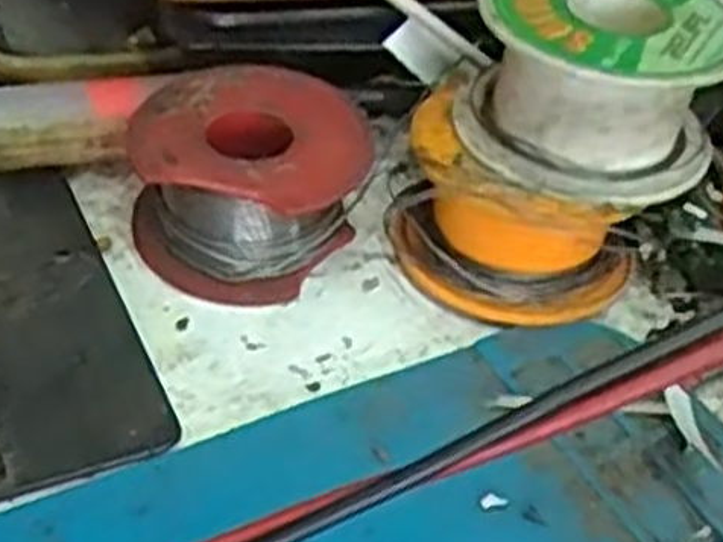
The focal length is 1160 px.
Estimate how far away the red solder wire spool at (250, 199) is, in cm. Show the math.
Endpoints: (126, 153), (375, 153)
Real size ~ 5.5 cm
Size in pixels = 375 - 126 = 249 px
Distance = focal length * real size / size in pixels = 1160 * 5.5 / 249 = 25.6 cm
